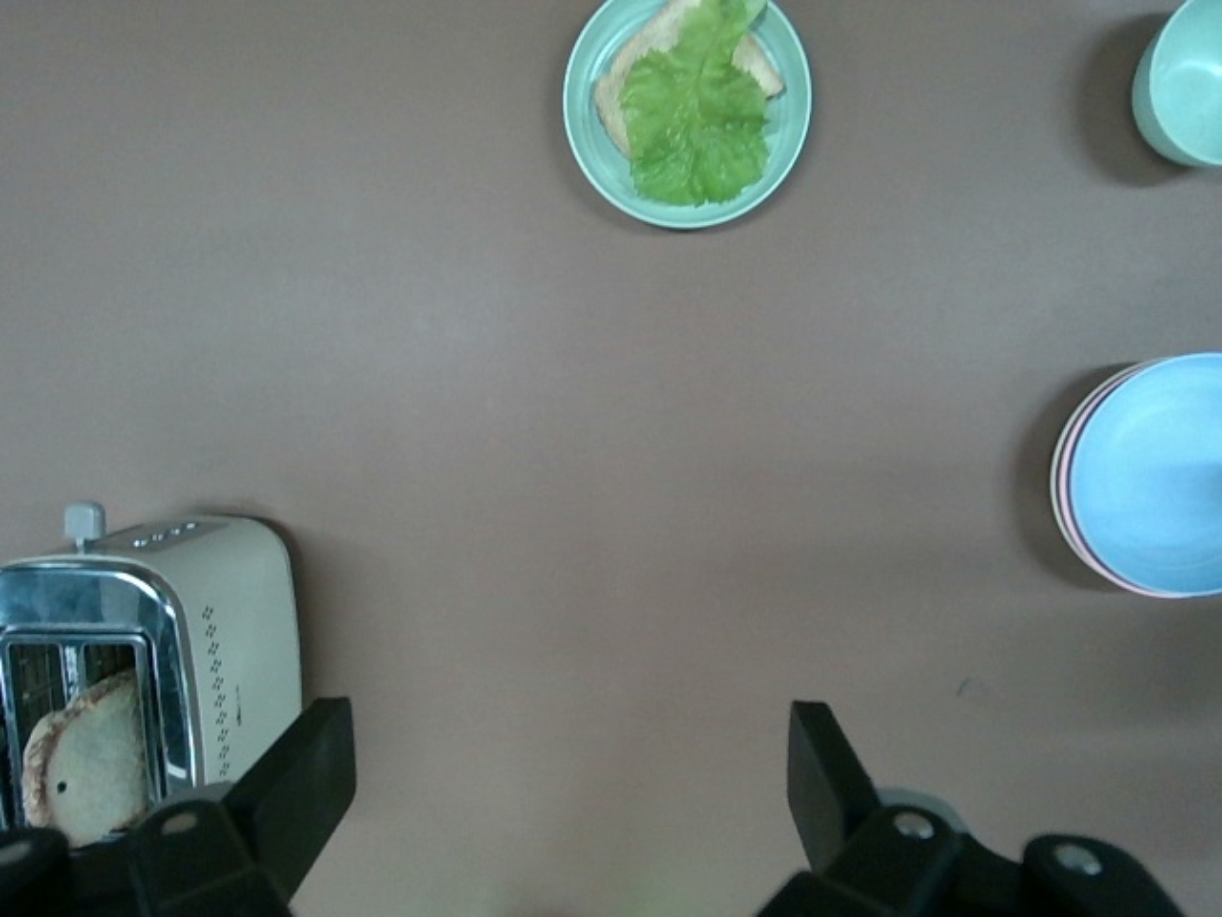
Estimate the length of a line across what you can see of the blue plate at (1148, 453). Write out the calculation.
Actual size ≈ 18.4 cm
Edges: (1145, 369), (1145, 589)
Apparent size = 589 - 369 = 220 px
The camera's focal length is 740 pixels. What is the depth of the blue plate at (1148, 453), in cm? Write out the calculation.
Distance from the camera = focal length · actual size / apparent size = 740 · 18.4 / 220 = 61.9 cm
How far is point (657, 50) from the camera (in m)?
0.58
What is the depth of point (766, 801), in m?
0.67
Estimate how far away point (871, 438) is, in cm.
63.8
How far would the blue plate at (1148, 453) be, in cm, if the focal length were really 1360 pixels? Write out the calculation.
Distance from the camera = focal length · actual size / apparent size = 1360 · 18.4 / 220 = 113.7 cm
